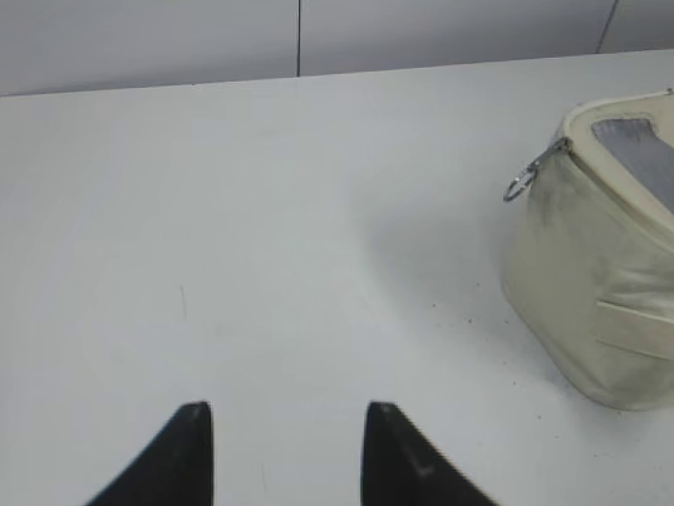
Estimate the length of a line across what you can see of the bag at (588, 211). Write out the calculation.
Actual size ≈ 18.7 cm
Edges: (588, 103), (588, 397)
Size in the image = 397 − 103 = 294 px
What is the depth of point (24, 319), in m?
0.458
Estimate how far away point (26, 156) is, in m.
0.596
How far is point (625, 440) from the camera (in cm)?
38.7
